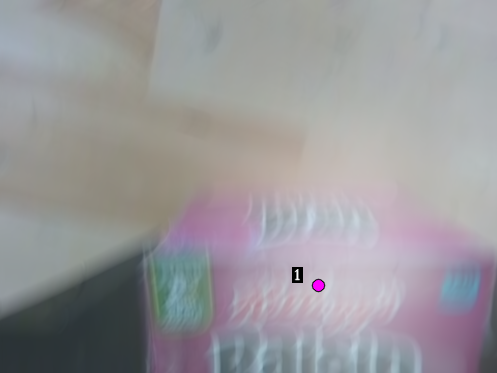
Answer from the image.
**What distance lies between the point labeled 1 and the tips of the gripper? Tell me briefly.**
The separation between the fingertips and the point labeled 1 measures 42 mm.

